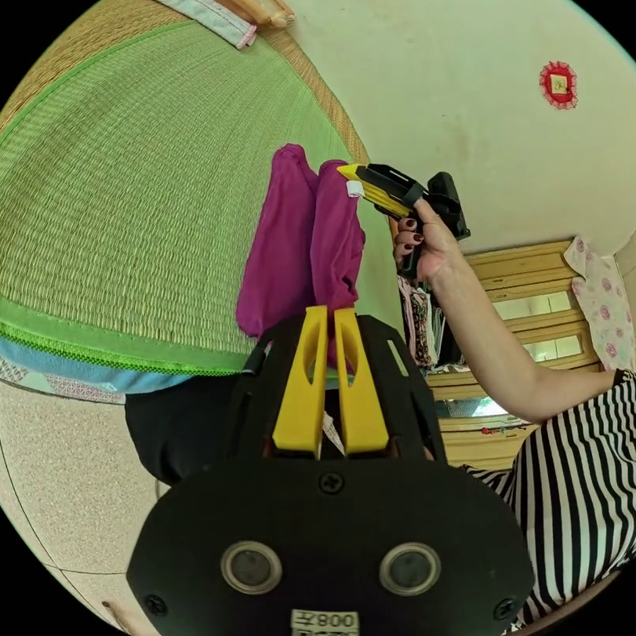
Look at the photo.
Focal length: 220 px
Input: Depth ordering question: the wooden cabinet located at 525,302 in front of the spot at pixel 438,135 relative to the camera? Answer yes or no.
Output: no
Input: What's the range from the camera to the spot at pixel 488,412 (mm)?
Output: 1755mm
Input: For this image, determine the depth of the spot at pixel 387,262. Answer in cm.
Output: 118.6cm
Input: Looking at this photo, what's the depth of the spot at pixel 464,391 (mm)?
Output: 1946mm
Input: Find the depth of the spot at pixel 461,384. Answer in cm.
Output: 198.2cm
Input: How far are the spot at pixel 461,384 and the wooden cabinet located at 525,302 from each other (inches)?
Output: 46.3in
